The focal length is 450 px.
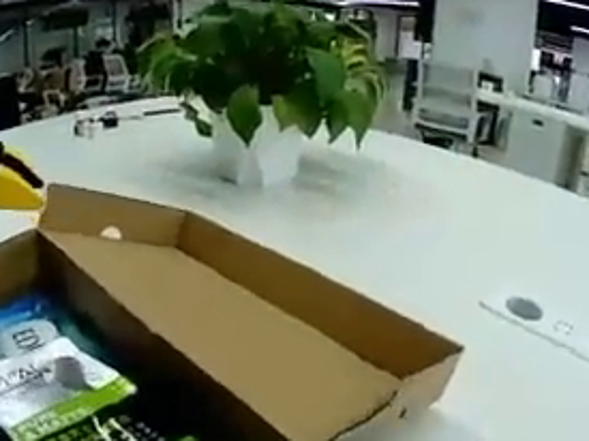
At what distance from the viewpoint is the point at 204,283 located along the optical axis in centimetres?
34.8

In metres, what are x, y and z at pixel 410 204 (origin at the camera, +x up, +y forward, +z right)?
(0.027, 0.654, 0.170)

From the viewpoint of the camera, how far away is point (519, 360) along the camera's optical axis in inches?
13.05

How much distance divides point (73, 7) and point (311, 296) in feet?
22.180

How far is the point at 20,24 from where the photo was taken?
507.7 cm

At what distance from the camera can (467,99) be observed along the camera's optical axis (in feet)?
10.060

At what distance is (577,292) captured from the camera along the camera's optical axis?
44.4cm

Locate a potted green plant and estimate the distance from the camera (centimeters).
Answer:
[266,71], 59.7 centimeters

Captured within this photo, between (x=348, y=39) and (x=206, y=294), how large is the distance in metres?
0.473

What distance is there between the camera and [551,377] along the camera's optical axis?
311 mm

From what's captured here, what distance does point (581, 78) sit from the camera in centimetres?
420.1

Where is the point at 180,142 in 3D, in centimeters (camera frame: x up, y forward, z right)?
(18.3, 99.2, -25.3)

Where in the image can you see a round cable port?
[523,311]

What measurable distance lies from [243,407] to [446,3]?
5.913m

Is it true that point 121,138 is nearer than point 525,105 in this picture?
Yes

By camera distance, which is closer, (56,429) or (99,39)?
(56,429)

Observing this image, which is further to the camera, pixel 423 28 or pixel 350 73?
pixel 423 28

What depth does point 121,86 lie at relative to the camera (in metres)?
4.899

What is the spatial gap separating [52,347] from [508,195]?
0.738 m
